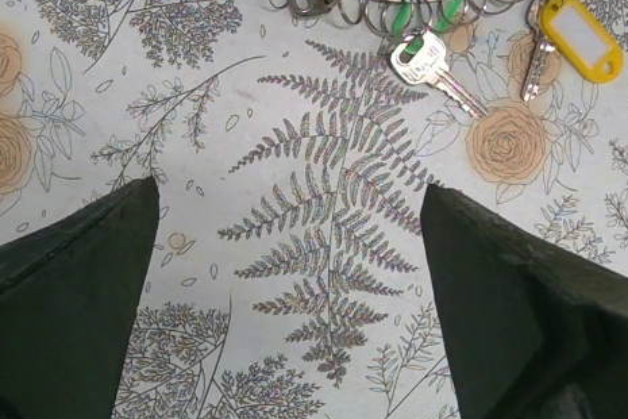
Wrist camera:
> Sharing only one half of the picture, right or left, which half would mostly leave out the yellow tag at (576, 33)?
Left
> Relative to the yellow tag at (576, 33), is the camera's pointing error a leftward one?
Yes
